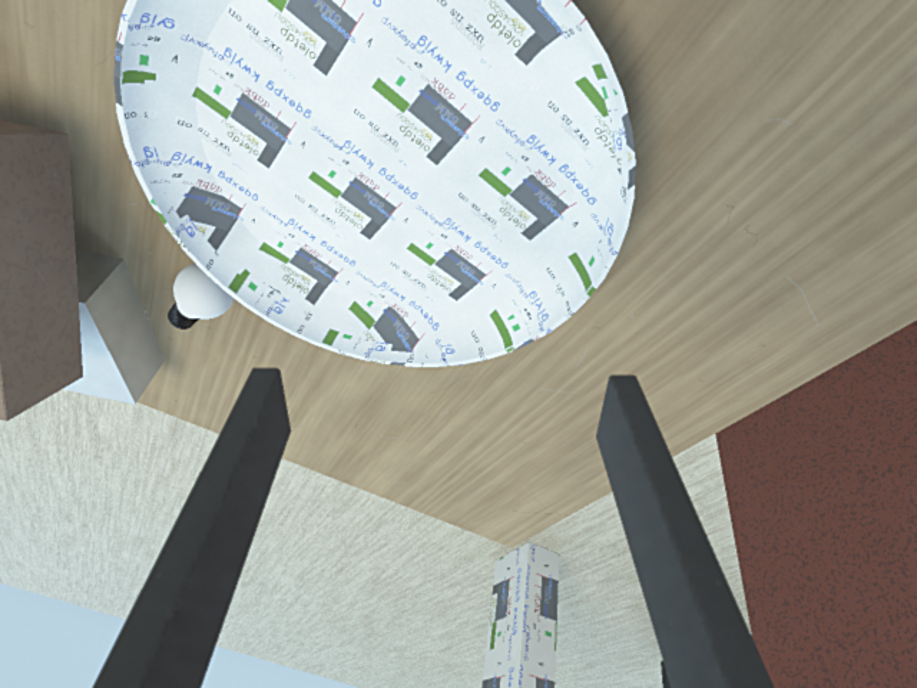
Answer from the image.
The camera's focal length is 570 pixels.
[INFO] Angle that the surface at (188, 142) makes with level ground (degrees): 35 deg
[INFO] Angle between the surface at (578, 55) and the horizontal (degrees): 44 deg
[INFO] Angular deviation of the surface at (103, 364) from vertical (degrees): 90 deg
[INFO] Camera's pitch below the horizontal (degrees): 42 deg
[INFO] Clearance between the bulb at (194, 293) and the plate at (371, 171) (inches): 0.3 inches
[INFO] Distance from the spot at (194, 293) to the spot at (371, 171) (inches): 4.2 inches
